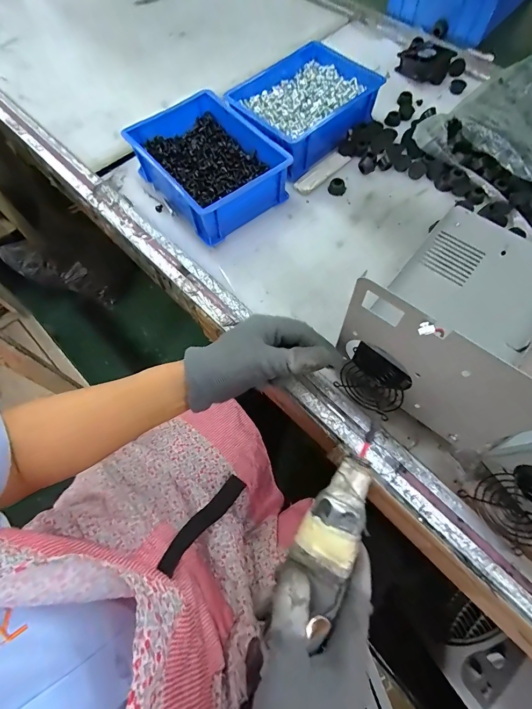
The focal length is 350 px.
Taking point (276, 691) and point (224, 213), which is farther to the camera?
point (224, 213)

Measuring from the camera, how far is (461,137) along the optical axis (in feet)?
1.584

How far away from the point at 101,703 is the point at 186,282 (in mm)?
380

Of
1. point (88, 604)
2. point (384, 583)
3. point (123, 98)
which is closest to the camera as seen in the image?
point (88, 604)

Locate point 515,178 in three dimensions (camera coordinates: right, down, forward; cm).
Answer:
(32.4, -22.9, 45.8)

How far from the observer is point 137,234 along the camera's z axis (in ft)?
1.573

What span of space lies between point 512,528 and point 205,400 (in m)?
0.304

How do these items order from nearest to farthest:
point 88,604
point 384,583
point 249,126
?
point 88,604, point 384,583, point 249,126

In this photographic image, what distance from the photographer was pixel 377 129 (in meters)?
0.537

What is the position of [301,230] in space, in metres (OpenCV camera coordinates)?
(0.048, -0.169, 0.480)

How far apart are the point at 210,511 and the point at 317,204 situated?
431 millimetres

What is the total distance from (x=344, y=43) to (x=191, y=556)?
0.905 meters

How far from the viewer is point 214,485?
1.537 feet

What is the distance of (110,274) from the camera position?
4.431ft

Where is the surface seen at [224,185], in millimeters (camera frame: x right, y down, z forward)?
(-56, -230, 477)

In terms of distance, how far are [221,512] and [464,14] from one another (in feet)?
2.911

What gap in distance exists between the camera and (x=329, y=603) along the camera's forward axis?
236 mm

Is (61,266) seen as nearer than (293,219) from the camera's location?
No

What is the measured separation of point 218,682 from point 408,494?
247 mm

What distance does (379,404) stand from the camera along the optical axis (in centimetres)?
35.6

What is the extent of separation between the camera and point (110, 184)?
521 millimetres

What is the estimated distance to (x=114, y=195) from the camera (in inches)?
20.10
